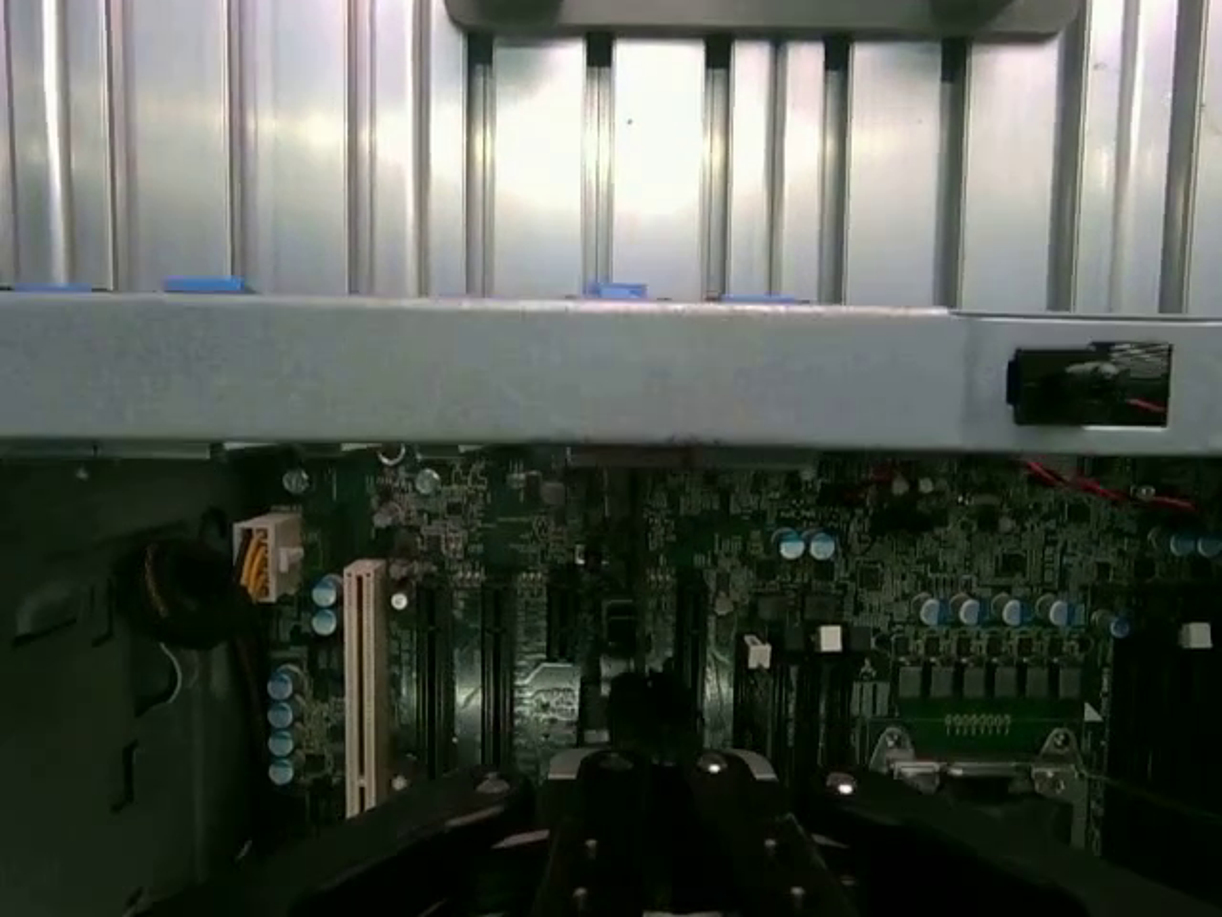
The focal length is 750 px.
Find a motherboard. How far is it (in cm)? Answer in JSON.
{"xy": [898, 612], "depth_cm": 24.1}
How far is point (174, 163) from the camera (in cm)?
24.9
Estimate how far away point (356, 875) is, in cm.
8.0
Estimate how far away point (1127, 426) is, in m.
0.089
